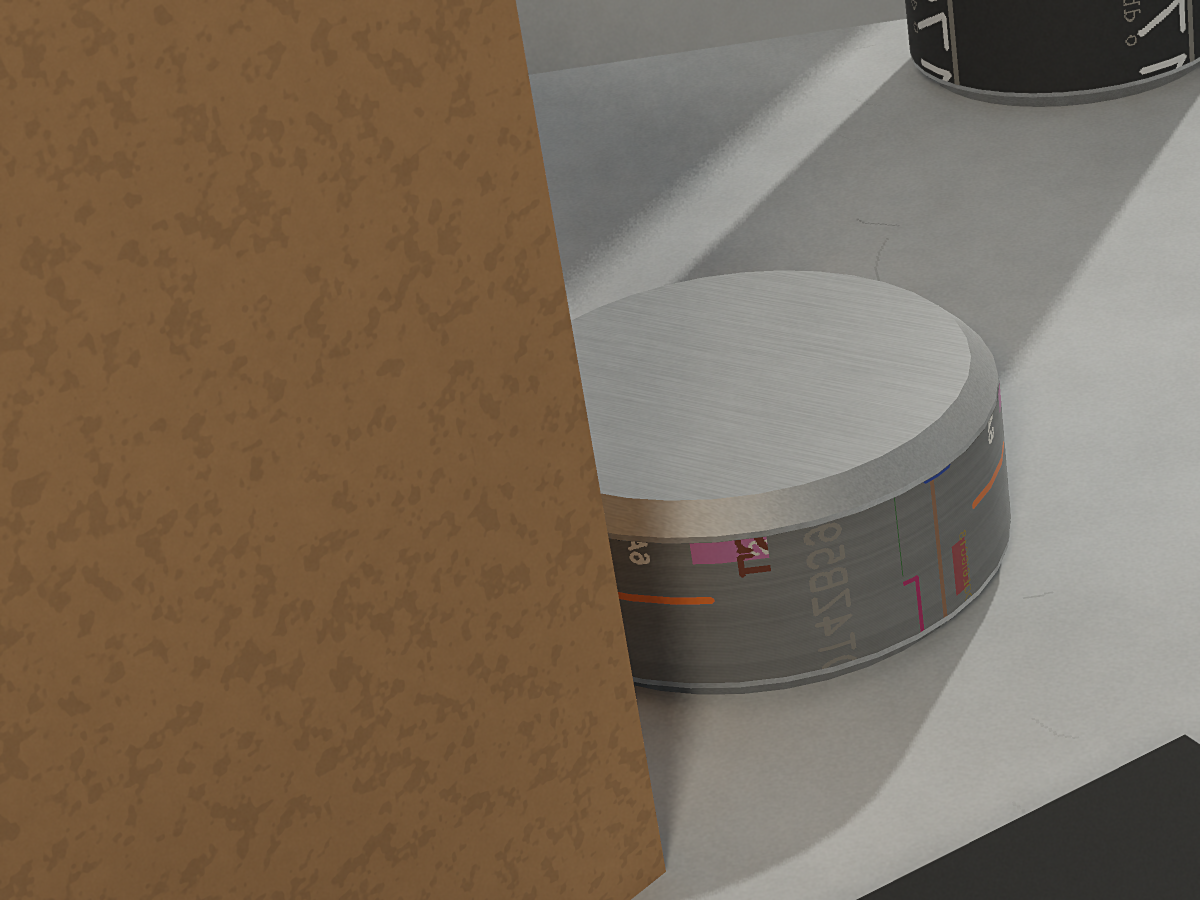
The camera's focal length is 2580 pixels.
At what distance from the camera does the can located at 790,474 appear? -> 383 mm.
camera to the spot at pixel 485,553 distance pls -> 320 mm.
Is the spot at pixel 379,814 nearer to the point the photo was taken from than the spot at pixel 938,532? Write 1 for yes and 0 for no. -> 1
Please tell me the depth of the spot at pixel 1152,30 as seen from the camera. -> 569 mm.
Depth reading at the spot at pixel 422,805? -> 323 mm.
